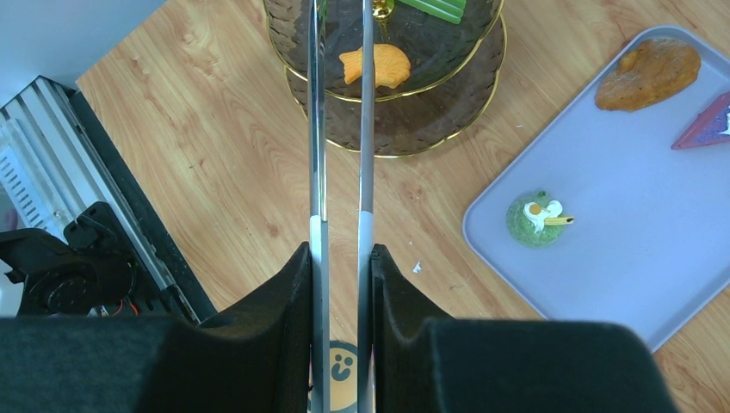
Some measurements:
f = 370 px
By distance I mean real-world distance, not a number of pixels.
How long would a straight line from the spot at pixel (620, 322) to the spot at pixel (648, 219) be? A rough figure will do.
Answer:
4 in.
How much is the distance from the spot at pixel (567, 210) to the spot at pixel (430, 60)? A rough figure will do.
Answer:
9 in.
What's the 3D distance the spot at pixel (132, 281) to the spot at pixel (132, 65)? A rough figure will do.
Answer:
11 in.
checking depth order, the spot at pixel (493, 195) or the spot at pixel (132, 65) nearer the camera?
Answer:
The spot at pixel (493, 195).
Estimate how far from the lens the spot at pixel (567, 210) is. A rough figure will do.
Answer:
15 in.
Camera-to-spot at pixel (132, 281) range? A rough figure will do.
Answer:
18 in.
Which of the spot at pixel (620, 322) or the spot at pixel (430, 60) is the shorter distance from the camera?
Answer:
The spot at pixel (430, 60).
